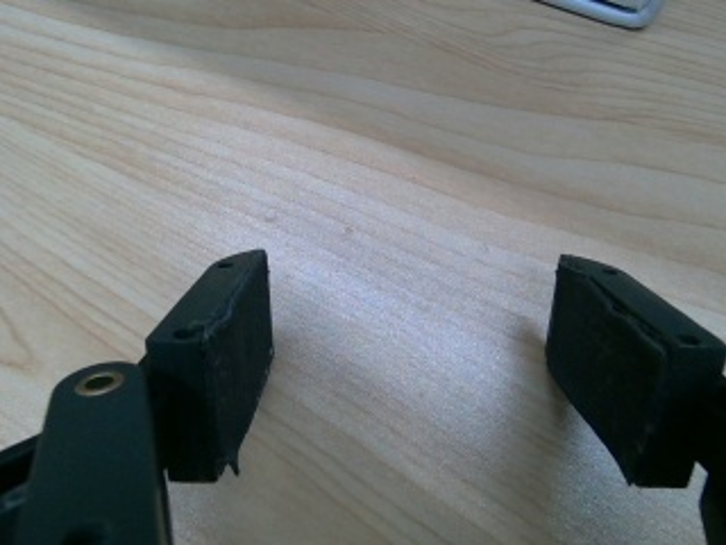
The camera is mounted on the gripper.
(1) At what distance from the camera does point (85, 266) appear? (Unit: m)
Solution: It's roughly 0.117 m from the lens.
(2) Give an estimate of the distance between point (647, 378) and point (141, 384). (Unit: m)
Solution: About 0.066 m.
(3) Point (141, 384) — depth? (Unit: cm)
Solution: Maybe 6.2 cm.
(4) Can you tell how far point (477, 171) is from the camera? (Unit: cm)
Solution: Depth: 13.0 cm.
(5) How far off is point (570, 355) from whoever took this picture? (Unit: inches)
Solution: That's 3.3 in.
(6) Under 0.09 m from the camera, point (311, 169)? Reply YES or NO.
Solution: NO.
